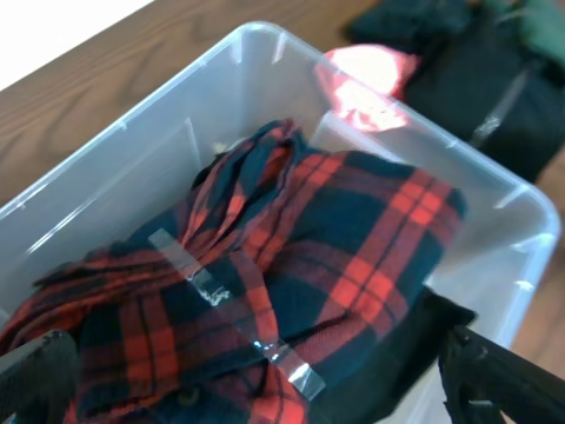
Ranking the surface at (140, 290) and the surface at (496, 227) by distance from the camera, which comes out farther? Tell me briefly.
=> It would be the surface at (496, 227).
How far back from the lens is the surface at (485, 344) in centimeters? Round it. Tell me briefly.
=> 8 cm from the camera.
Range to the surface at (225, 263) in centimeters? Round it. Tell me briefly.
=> Depth: 24 cm.
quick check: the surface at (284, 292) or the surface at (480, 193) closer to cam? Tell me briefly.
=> The surface at (284, 292), it seems.
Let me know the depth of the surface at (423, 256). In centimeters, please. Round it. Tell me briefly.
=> That's 24 cm.
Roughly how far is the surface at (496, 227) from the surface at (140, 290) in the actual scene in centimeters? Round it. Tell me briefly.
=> Around 26 cm.
